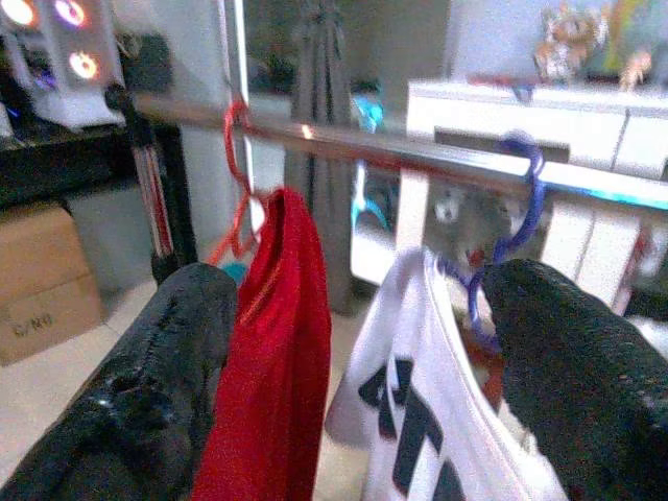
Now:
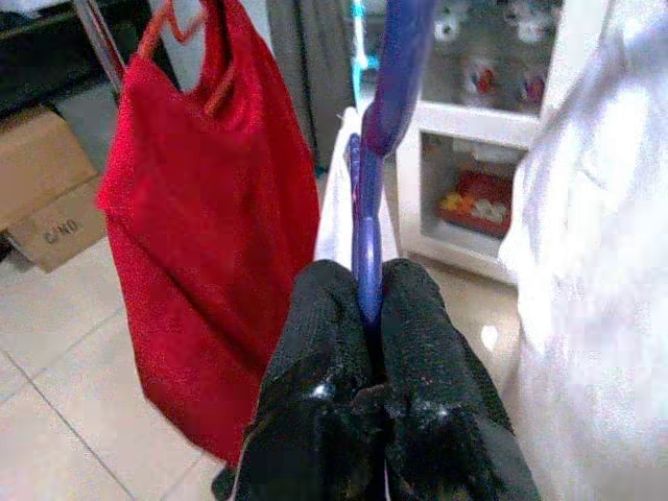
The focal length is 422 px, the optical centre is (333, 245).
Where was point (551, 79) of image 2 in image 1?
hidden
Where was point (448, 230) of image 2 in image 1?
hidden
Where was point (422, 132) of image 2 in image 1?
hidden
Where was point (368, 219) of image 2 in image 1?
moved
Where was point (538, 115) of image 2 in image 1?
hidden
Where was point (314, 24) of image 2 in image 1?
[327, 176]
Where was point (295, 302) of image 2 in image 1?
on the gripper
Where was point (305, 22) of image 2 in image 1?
[319, 172]
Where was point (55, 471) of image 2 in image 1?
out of view
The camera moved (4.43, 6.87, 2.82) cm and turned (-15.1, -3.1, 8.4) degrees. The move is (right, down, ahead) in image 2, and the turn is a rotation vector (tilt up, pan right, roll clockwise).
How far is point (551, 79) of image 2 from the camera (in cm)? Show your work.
In image 1: hidden, so can't triangulate
Depth by eye ≈ 67.5 cm
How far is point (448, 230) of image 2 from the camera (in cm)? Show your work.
In image 1: hidden, so can't triangulate
Depth by eye ≈ 107.4 cm
